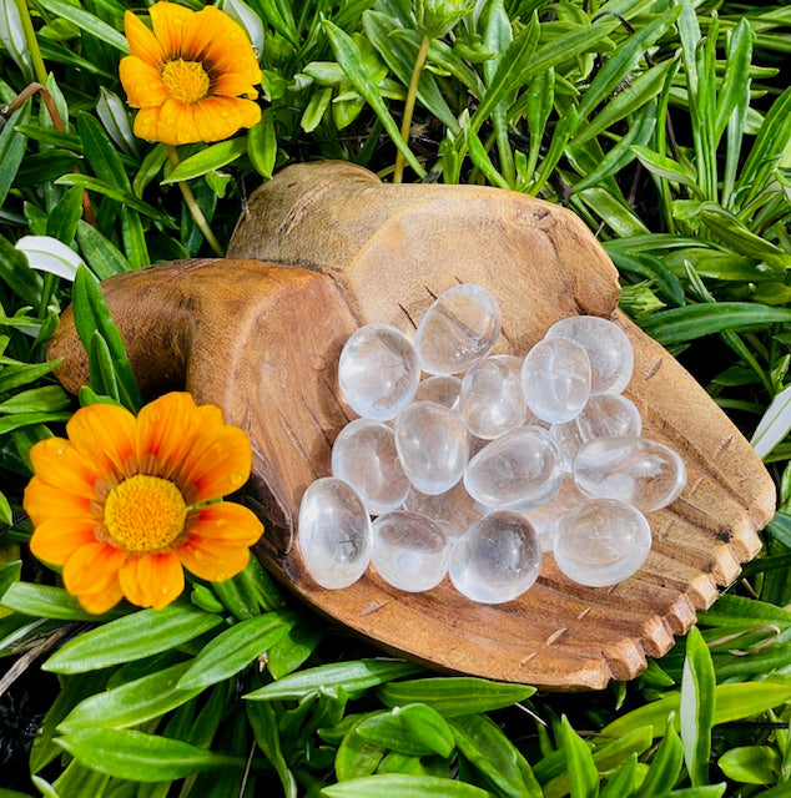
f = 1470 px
### I need to know which of the green leaf at 141,756 and the carved wooden dish at 394,278 is farther from the camera.
The carved wooden dish, it's more distant.

### Tell me the distance from the viewpoint to the surface at 300,238. (in mm) A rough figure will do.
452 mm from the camera.

### Of the gazania flower at 141,500 and the flower stem at 411,104, which one is farther from the camera?
The flower stem, by depth.

### From this vantage point, how far off is the tumbled clear quartz crystal at 334,533, in mm? A rough figure will do.
Maybe 404 mm.

### What's the 3D distance the tumbled clear quartz crystal at 334,533 to the gazania flower at 141,500, in mm? A rough figure will do.
Best guess: 55 mm.

### Depth reading at the pile of quartz stones at 485,459, in mm? A rough figure will do.
426 mm.

